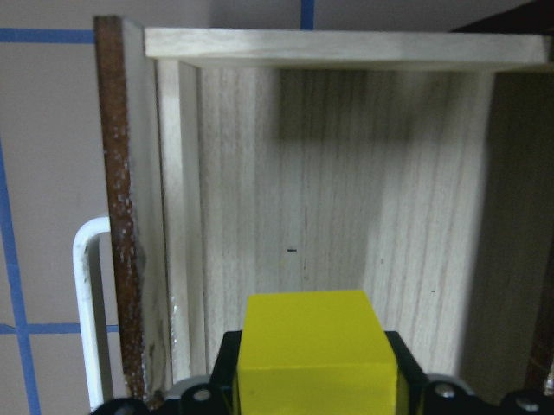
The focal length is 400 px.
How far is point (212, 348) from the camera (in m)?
0.237
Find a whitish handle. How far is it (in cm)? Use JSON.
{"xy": [86, 311], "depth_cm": 19.0}
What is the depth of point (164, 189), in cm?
17.2
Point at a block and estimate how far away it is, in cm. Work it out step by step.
Location: (317, 359)
Edge pixels: (239, 352), (394, 352)
Span in pixels = 394 − 239 = 155 px
Actual span ≈ 5.0 cm
Depth = focal length × actual span / span in pixels = 400 × 5.0 / 155 = 12.9 cm
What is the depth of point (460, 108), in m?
0.211
